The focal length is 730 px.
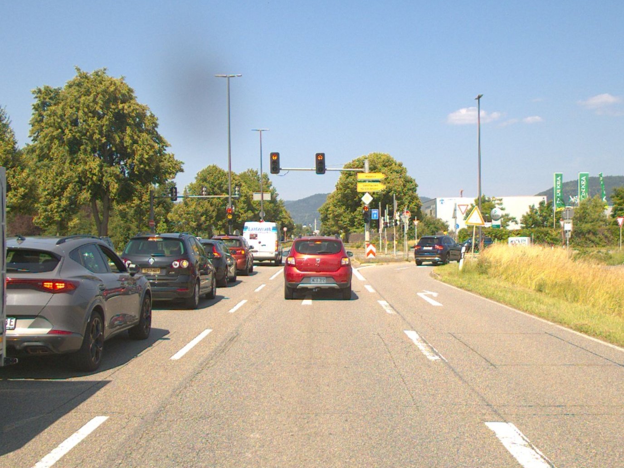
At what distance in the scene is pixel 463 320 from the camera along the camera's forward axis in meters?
13.7

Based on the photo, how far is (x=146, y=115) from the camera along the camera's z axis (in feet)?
239

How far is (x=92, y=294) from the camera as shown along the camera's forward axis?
836 cm

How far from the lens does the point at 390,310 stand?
15.6 meters

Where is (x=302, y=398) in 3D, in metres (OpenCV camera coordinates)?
(-0.10, 1.51, 7.04)

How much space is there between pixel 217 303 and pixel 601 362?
998 centimetres

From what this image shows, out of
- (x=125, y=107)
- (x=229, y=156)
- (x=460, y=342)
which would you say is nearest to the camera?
(x=460, y=342)

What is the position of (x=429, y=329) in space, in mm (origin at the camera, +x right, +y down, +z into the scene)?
(1986, 1543, 12323)

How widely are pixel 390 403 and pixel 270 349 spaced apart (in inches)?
138

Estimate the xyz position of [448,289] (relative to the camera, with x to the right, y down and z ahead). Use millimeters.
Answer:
(4113, 1603, 21954)

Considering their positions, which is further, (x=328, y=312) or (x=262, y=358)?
(x=328, y=312)

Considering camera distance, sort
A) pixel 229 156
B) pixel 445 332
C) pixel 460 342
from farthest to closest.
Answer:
pixel 229 156
pixel 445 332
pixel 460 342

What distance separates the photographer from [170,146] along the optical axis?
7320 cm

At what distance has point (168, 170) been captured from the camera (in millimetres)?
70645

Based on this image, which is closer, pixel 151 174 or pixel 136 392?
pixel 136 392

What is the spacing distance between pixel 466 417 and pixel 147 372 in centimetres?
388

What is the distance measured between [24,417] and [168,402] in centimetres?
127

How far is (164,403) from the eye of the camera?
680cm

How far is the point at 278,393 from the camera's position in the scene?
7.23 m

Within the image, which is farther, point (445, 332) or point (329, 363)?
point (445, 332)

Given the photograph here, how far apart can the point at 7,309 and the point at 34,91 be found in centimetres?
6765

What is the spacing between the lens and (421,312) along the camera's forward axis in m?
15.2

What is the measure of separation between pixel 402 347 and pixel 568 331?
351cm
